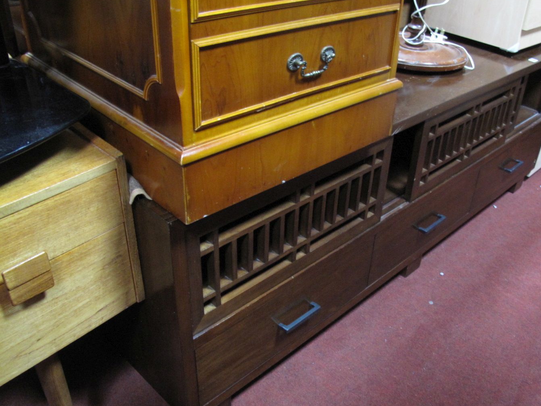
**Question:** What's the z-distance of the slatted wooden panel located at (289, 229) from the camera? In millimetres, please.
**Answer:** Roughly 1729 mm.

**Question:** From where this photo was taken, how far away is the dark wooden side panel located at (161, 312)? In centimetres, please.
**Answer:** Estimated at 162.0 cm.

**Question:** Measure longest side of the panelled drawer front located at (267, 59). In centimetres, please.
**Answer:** Looks like 36.9 cm.

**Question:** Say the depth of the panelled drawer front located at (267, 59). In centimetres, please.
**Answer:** The camera is 141.1 cm from the panelled drawer front located at (267, 59).

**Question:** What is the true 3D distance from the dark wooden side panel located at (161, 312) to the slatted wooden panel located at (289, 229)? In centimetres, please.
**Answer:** Roughly 32.4 cm in a straight line.

